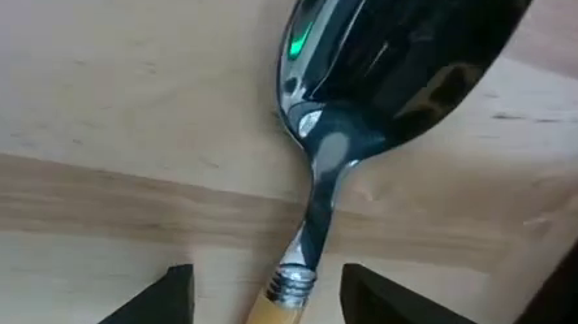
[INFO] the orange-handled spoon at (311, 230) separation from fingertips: 19 millimetres
